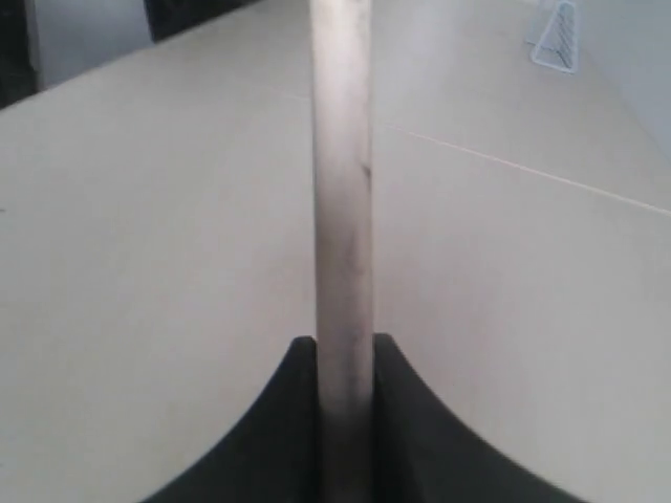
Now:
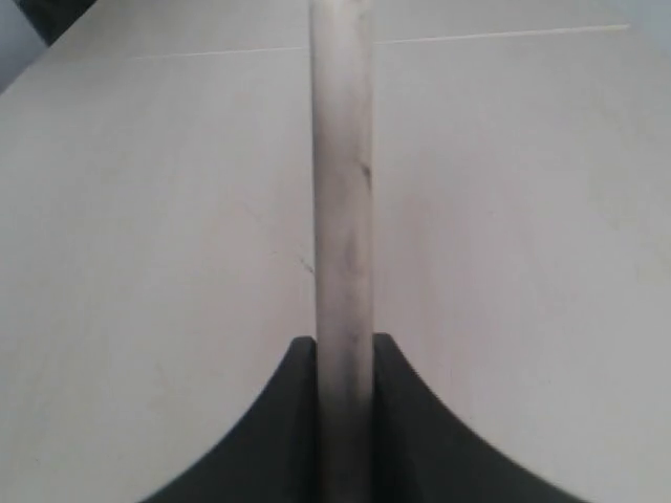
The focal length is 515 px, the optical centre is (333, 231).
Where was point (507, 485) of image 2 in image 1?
on the gripper
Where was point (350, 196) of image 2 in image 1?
moved
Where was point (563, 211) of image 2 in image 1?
[636, 390]
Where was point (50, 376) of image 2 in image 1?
[58, 370]
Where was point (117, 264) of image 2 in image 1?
[165, 270]
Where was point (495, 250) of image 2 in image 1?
[561, 409]
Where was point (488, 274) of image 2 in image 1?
[550, 433]
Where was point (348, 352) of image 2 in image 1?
moved
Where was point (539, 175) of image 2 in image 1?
[615, 341]
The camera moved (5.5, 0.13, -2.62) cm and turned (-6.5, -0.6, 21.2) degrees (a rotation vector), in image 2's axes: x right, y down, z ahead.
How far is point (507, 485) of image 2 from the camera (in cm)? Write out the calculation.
Same point in image 1: it moves with the camera, so can't triangulate
Depth ~ 6.3 cm
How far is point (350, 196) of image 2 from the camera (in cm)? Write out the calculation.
Same point in image 1: it moved, so can't triangulate
Depth ~ 8.5 cm
